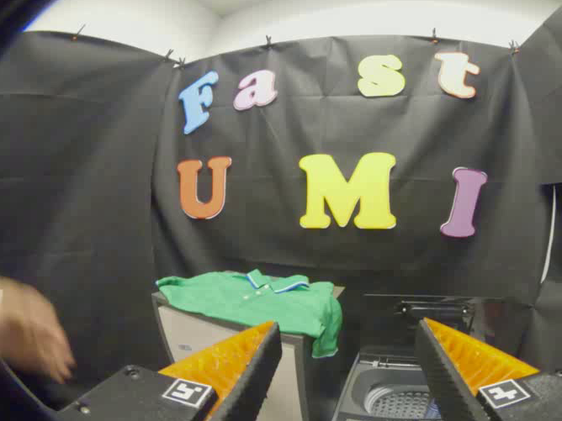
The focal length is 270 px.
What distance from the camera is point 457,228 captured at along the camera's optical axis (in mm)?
827

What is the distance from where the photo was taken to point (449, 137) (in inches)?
32.99

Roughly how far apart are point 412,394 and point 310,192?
86.9cm

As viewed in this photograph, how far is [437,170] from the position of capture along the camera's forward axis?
33.69 inches

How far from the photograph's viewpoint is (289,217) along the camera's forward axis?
1068mm

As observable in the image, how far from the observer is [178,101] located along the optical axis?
1395mm

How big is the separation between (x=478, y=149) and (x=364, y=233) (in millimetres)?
580

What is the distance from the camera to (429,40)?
2.847 feet

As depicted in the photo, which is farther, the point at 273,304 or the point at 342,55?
the point at 342,55

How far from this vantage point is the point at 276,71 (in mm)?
1150

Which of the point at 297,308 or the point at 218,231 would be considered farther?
the point at 218,231

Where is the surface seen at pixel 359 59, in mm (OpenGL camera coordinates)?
(293, 778, -988)

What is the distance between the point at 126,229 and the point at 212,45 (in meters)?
1.46

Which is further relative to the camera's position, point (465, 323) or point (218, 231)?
point (218, 231)

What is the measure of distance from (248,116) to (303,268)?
0.80 m

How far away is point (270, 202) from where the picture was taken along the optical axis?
1102 millimetres

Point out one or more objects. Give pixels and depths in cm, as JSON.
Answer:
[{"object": "pale box", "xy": [292, 402], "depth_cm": 42.5}, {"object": "green shirt", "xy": [259, 301], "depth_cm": 54.1}]

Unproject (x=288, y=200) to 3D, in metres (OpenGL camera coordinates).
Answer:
(0.030, 0.045, -1.066)
